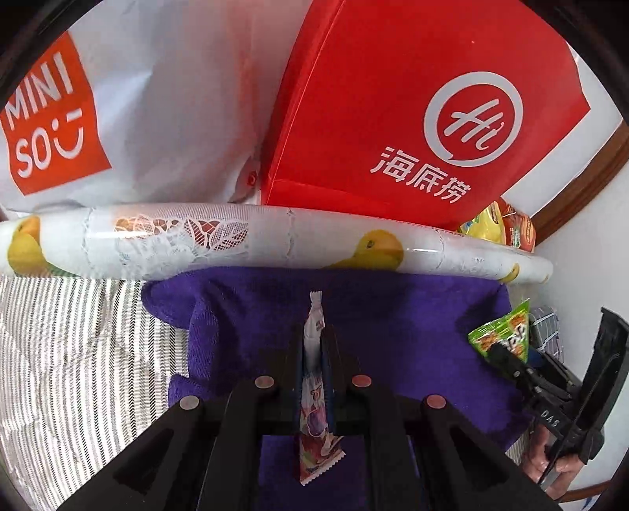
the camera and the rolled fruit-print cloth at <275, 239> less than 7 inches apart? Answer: yes
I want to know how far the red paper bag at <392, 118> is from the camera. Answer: roughly 4.6 inches
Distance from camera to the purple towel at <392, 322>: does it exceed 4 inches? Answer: yes
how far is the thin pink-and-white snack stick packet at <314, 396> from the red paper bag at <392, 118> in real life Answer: roughly 6.3 inches
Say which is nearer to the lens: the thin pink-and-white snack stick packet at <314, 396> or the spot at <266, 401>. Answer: the spot at <266, 401>
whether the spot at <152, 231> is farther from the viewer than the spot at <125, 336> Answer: no
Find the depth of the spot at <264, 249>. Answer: roughly 5.1 inches
